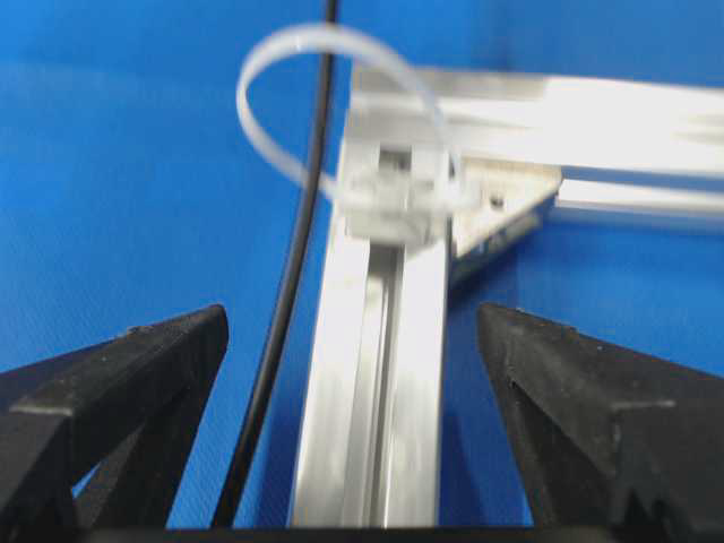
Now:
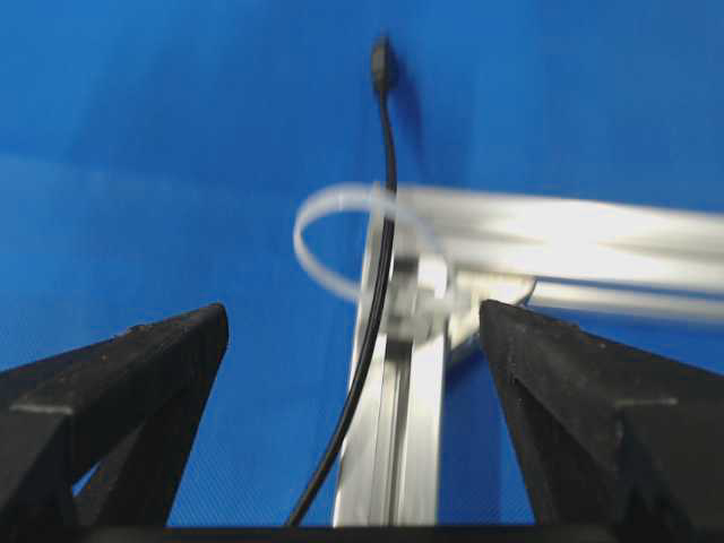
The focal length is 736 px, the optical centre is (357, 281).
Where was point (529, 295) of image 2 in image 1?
[554, 196]
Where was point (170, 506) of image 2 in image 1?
on the gripper
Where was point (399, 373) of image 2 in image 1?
[387, 291]
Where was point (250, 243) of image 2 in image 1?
[205, 141]
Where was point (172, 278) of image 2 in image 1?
[106, 183]
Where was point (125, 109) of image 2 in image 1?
out of view
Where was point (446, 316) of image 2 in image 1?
[448, 216]
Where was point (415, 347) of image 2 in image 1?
[408, 255]
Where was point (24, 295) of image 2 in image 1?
out of view
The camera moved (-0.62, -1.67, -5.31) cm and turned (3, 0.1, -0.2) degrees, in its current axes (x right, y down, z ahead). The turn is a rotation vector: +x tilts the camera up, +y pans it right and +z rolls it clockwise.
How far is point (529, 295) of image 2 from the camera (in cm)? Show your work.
In image 1: (554, 196)
Lens distortion: small
Without the rotation = (554, 196) rotated by (-3, -0.1, 0.2) degrees = (552, 236)
Shift in y = 236 − 295 = -59 px
Pixels from centre = 236 − 281 = -45 px
Depth = (focal length × move down − pixels from centre × move ahead) / shift = (736 × (-1.67) − (-45) × (-5.31)) / (-59) = (-1229.12 − 238.95) / (-59) = -1468.07 / (-59) = 24.9 cm
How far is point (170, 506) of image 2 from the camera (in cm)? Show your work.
In image 1: it moves with the camera, so can't triangulate
Estimated depth ≈ 13.1 cm
